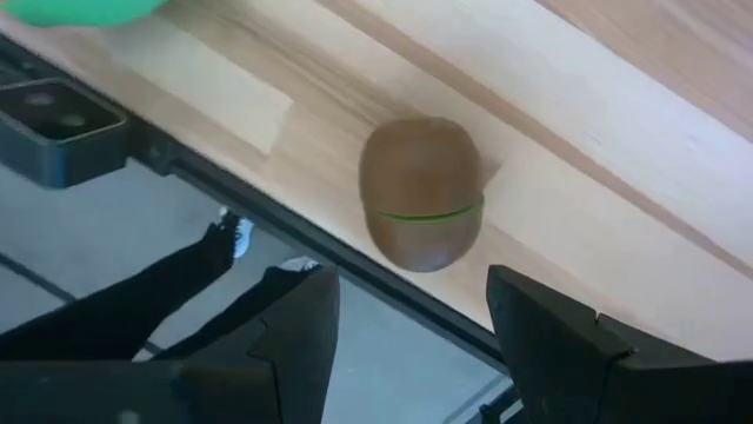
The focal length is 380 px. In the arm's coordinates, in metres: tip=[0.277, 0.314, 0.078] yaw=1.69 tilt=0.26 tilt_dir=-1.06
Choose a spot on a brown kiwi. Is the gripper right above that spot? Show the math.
Brown kiwi: pixel (420, 192)
Spot straight below the gripper: (431, 218)
Error right in the picture ≈ -0.005 m
Error up in the picture ≈ 0.009 m
Picture right, in the arm's axes = (cos(yaw), sin(yaw)) = (cos(1.69), sin(1.69)) = (-0.119, 0.993)
Picture up, in the arm's axes = (-sin(yaw), cos(yaw)) = (-0.993, -0.119)
Move = error right × picture right + error up × picture up = -0.005 × (-0.119, 0.993) + 0.009 × (-0.993, -0.119) = (-0.008, -0.006) m
Target = tip + move = (0.277, 0.314) + (-0.008, -0.006) = (0.269, 0.308) m
Distance to move = √((-0.008)² + (-0.006)²) = 0.010 m
Lined up (within 0.02 m)? 0.010 < 0.02, so yes
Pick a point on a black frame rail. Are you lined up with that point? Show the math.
Black frame rail: pixel (294, 224)
Spot straight below the gripper: (431, 218)
Error right in the picture ≈ -0.079 m
Error up in the picture ≈ -0.035 m
Picture right, in the arm's axes = (cos(yaw), sin(yaw)) = (cos(1.69), sin(1.69)) = (-0.119, 0.993)
Picture up, in the arm's axes = (-sin(yaw), cos(yaw)) = (-0.993, -0.119)
Move = error right × picture right + error up × picture up = -0.079 × (-0.119, 0.993) + (-0.035) × (-0.993, -0.119) = (0.044, -0.074) m
Target = tip + move = (0.277, 0.314) + (0.044, -0.074) = (0.321, 0.240) m
Distance to move = √(0.044² + (-0.074)²) = 0.086 m
Lined up (within 0.02 m)? 0.086 ≥ 0.02, so no
